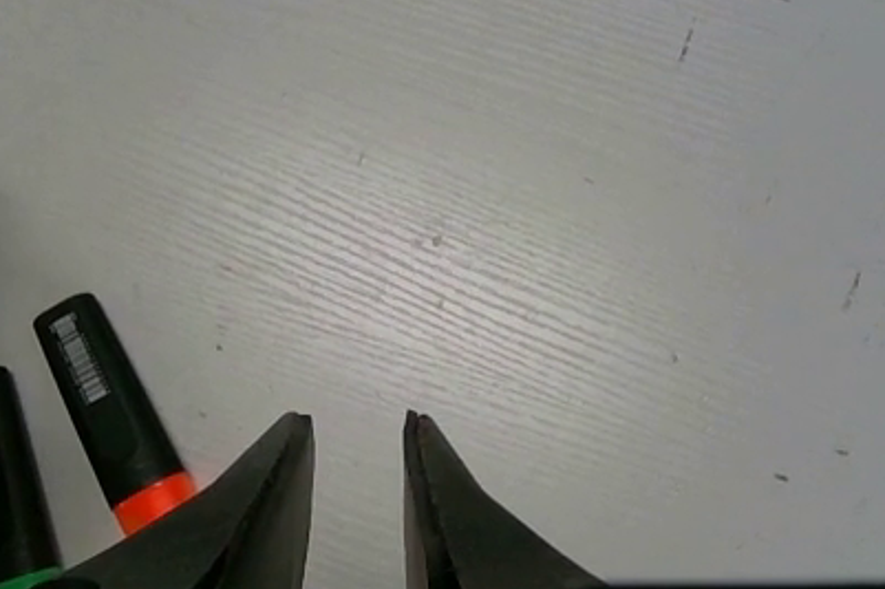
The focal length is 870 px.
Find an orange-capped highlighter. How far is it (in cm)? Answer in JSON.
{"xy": [140, 470], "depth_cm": 28.3}
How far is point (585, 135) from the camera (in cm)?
30.8
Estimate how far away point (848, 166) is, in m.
0.300
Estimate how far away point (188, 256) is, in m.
0.310
